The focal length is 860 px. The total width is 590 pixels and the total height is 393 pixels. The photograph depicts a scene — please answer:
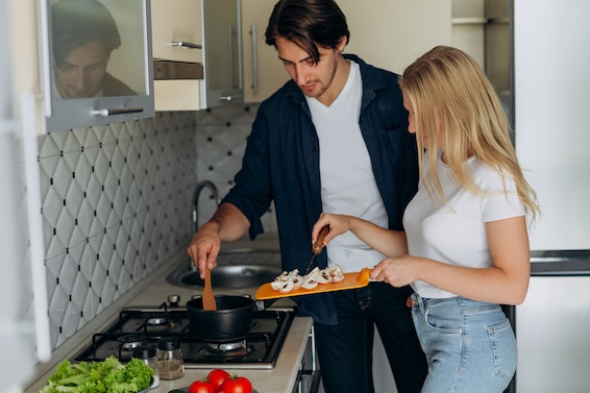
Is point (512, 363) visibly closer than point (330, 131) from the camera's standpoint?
Yes

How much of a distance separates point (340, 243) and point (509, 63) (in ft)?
2.63

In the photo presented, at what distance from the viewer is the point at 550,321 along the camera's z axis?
267 centimetres

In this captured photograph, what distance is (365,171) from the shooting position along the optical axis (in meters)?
2.37

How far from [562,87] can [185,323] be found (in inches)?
52.1

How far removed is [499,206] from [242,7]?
1.37 metres

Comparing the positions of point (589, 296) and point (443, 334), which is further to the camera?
point (589, 296)

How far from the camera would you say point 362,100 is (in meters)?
2.34

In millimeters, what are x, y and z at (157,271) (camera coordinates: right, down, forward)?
(-474, 259, 2976)

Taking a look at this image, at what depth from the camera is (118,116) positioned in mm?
1489

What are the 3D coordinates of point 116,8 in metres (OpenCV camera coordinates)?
(-0.32, -0.33, 1.53)

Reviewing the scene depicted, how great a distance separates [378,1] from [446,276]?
127 centimetres

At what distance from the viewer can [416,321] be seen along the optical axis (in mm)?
2041

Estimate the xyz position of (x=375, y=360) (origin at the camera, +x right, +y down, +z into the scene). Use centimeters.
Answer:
(27, 55, 286)

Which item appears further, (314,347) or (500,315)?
(314,347)

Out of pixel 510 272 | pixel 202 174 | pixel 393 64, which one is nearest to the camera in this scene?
pixel 510 272

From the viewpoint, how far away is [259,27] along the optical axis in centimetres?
286

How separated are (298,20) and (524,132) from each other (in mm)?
864

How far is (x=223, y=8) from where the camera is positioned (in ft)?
8.31

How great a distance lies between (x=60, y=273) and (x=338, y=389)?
890 mm

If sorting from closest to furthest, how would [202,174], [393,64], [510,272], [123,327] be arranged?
[510,272] → [123,327] → [393,64] → [202,174]

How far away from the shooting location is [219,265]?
3152 mm

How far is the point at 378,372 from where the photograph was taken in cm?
287
